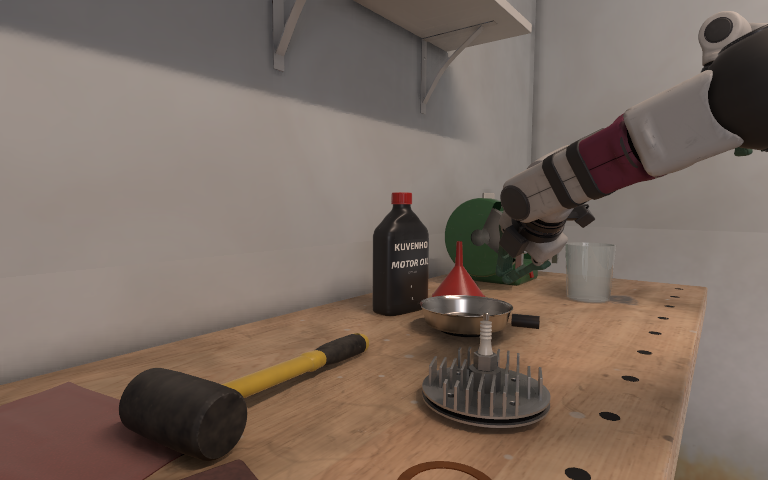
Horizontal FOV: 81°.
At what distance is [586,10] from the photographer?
1699 millimetres

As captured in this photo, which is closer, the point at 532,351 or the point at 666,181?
the point at 532,351

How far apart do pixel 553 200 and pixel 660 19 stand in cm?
152.1

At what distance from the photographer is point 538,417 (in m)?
0.418

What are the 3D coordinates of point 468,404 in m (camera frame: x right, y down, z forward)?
(0.076, 0.149, 0.408)

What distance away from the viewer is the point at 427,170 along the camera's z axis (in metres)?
1.222

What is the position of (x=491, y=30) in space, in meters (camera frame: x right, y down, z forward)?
(0.263, -0.512, 1.104)

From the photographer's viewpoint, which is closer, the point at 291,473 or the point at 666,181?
the point at 291,473

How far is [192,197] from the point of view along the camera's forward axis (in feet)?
2.256

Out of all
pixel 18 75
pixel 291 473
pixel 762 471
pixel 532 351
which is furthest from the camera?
pixel 762 471

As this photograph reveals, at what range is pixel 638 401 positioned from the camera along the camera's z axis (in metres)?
0.476

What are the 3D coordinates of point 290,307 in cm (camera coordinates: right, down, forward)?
(-17.7, 12.8, 85.6)

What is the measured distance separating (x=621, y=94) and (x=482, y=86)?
1.894 ft

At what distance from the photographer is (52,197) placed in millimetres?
545

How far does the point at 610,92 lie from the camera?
5.470 feet

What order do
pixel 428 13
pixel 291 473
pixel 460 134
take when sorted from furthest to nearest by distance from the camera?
1. pixel 460 134
2. pixel 428 13
3. pixel 291 473

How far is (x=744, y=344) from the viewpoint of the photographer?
1.477m

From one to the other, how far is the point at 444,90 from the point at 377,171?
0.391 meters

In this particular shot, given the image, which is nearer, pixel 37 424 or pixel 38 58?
pixel 37 424

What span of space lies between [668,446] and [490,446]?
15.3cm

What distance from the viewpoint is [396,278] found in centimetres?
81.7

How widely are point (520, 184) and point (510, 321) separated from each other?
1.205ft

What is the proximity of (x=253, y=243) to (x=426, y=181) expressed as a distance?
0.580 m
